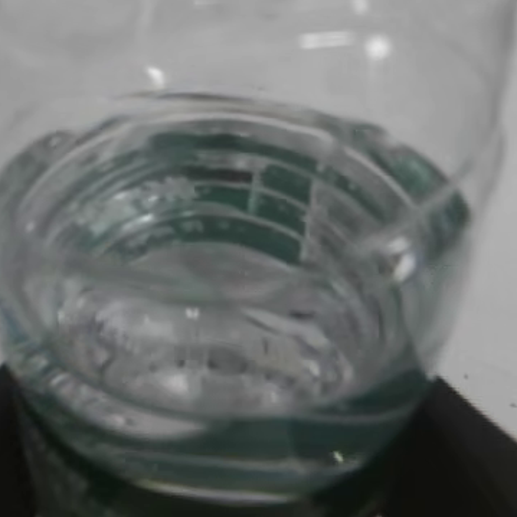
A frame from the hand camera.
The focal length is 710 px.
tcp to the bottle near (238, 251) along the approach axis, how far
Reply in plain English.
Looking down the gripper's axis, the fingertips are behind the bottle near (238, 251) by 8.0 cm.
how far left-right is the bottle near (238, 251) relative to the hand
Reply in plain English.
Measured left/right from the fingertips, the bottle near (238, 251) sits 0.9 cm right.
